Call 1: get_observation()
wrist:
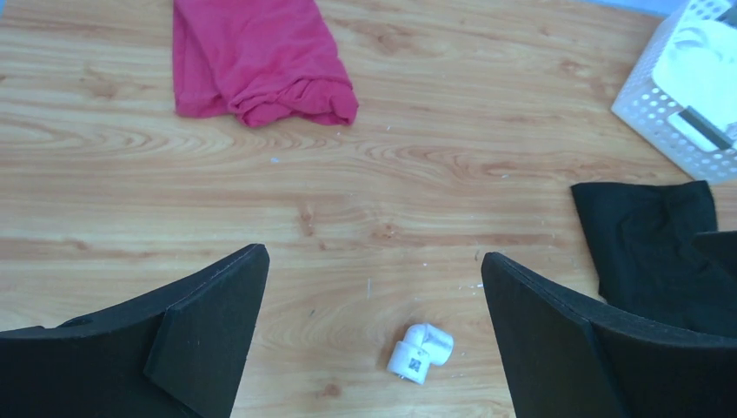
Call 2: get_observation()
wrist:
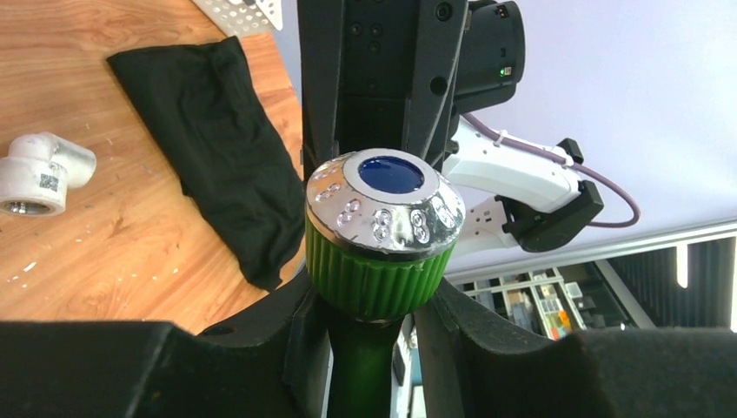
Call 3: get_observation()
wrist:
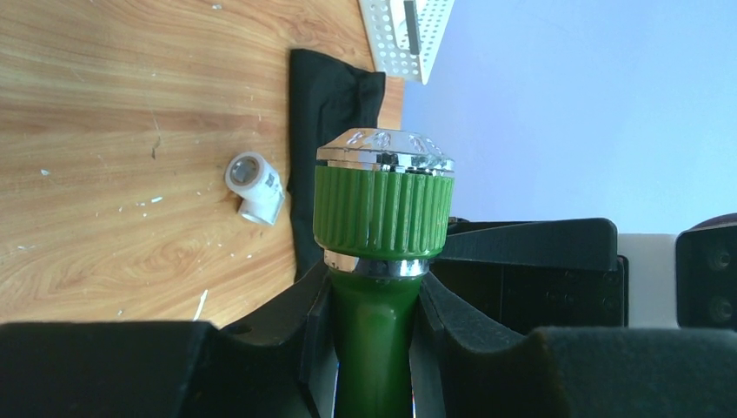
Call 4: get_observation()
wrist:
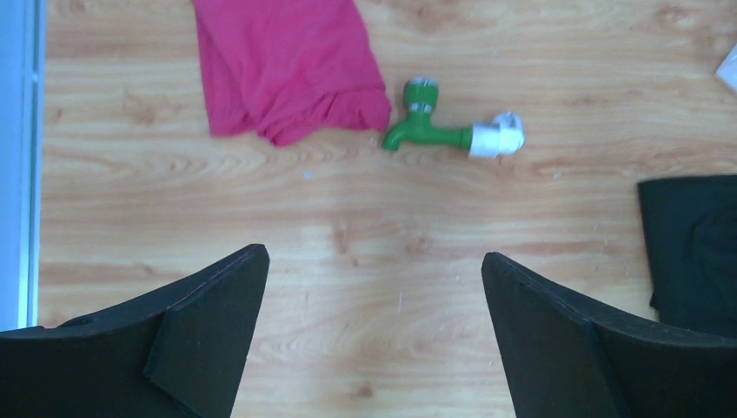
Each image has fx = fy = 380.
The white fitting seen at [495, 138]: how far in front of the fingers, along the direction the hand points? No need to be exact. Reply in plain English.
I'd say 0.23 m.

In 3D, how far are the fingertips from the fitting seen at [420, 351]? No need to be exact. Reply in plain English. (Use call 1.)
Roughly 0.24 m.

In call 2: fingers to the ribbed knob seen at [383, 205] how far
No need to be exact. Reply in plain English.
Around 0.07 m, I'd say.

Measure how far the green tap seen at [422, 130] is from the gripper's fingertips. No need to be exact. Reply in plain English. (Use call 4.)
0.28 m in a straight line.

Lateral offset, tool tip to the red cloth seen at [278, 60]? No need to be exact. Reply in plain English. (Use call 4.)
Probably 0.11 m left.

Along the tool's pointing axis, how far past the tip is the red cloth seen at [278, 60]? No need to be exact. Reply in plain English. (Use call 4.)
0.30 m in the pointing direction.

